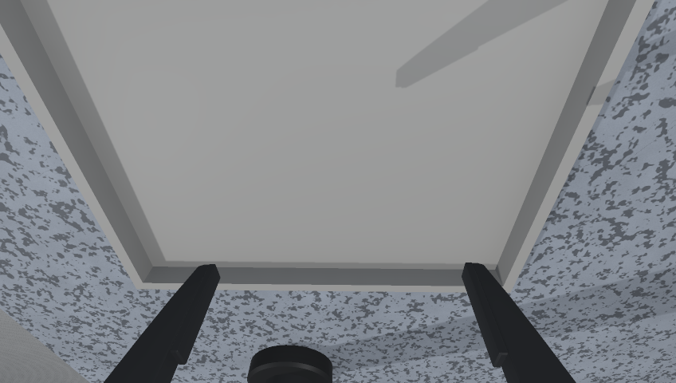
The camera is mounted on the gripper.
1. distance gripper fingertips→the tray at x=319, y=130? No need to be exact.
9 cm
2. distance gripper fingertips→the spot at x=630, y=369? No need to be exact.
42 cm
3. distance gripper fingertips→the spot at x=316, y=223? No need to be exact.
11 cm
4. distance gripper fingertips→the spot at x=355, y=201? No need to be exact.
10 cm
